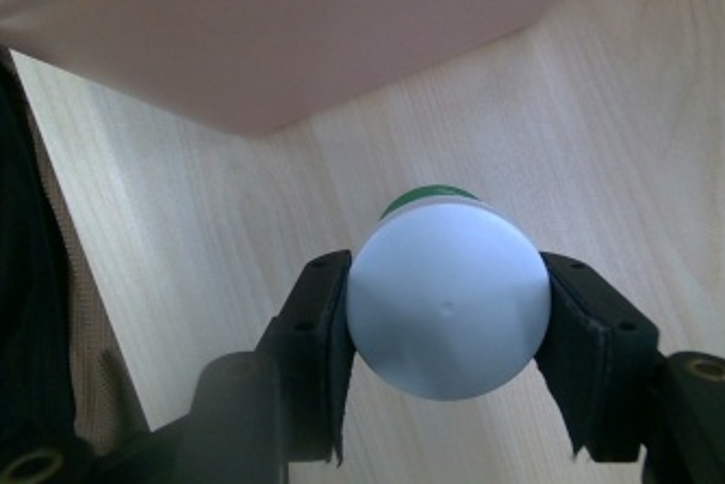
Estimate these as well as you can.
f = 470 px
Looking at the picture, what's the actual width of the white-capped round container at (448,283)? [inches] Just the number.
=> 1.5
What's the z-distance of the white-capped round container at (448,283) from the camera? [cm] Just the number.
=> 8.6
